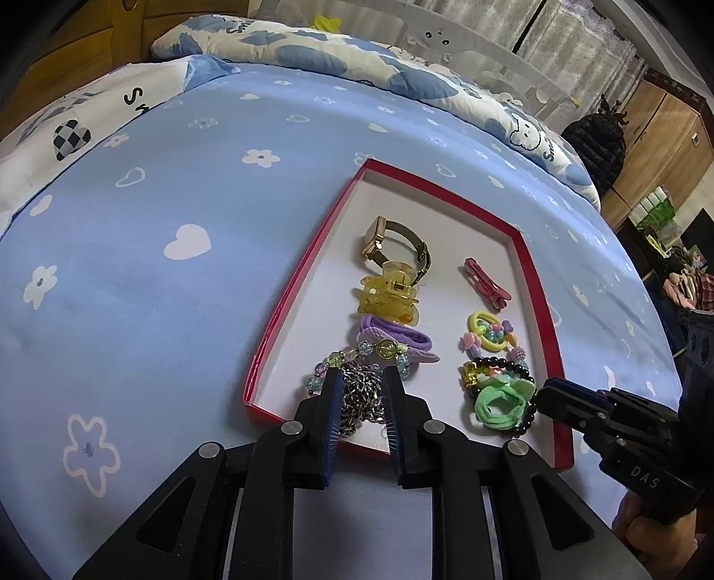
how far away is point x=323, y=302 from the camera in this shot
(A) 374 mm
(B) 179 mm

(B) 179 mm

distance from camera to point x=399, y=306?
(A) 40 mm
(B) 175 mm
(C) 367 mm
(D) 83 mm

(B) 175 mm

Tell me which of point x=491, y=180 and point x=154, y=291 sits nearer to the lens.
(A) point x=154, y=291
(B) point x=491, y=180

(A) point x=154, y=291

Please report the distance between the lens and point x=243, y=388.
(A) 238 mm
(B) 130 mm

(B) 130 mm

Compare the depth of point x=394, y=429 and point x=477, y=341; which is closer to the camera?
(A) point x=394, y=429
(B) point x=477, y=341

(A) point x=394, y=429

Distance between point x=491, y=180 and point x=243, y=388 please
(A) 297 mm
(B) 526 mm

(B) 526 mm

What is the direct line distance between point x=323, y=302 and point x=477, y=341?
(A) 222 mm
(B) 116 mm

(B) 116 mm

